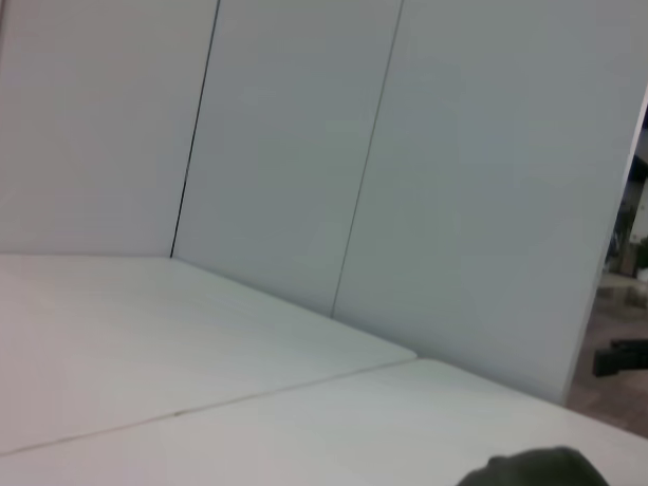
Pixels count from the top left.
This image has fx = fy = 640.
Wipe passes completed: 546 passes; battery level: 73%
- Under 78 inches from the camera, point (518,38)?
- yes
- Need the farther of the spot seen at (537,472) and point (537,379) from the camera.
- point (537,379)
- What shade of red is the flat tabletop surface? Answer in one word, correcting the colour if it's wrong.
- White
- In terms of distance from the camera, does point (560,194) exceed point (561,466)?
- yes
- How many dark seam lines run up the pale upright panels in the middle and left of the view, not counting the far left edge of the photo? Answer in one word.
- Two
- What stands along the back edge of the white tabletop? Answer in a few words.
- Pale grey upright panels
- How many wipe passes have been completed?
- 546 wipe passes have been completed.
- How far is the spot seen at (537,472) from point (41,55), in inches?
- 37 inches
